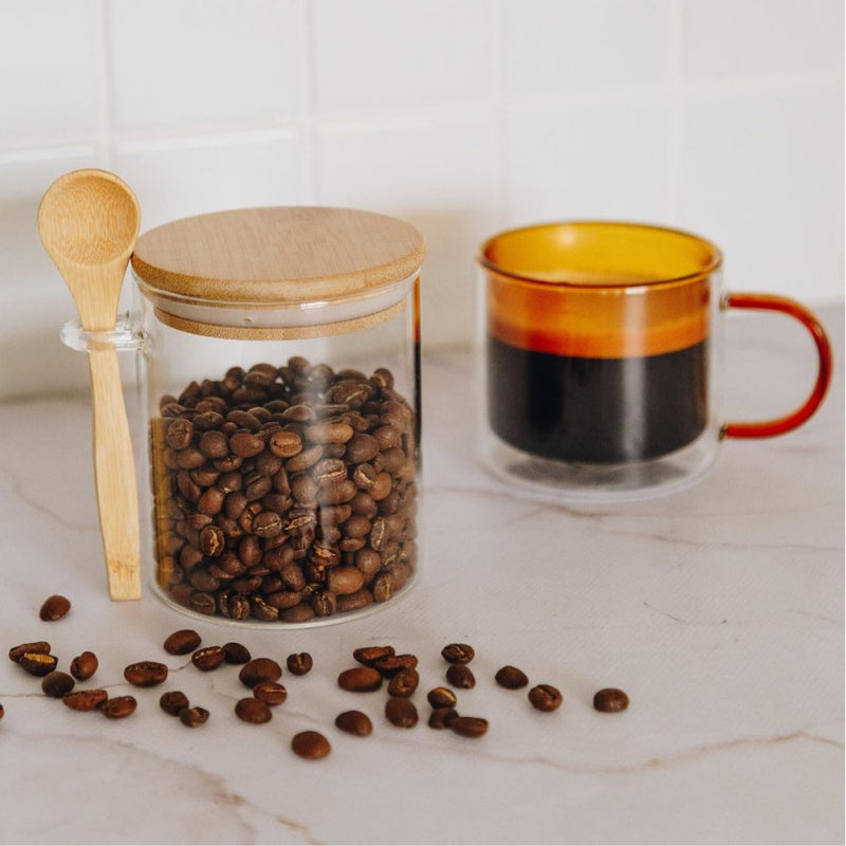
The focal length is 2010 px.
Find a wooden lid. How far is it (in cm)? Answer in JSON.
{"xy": [278, 255], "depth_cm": 64.8}
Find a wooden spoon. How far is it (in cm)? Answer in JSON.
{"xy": [95, 288], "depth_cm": 65.0}
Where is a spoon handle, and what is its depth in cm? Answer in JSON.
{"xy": [114, 476], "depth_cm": 66.9}
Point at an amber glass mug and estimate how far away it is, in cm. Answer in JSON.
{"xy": [611, 359], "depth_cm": 73.7}
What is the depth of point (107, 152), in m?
0.802
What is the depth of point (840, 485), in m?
0.760
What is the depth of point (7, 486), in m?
0.756
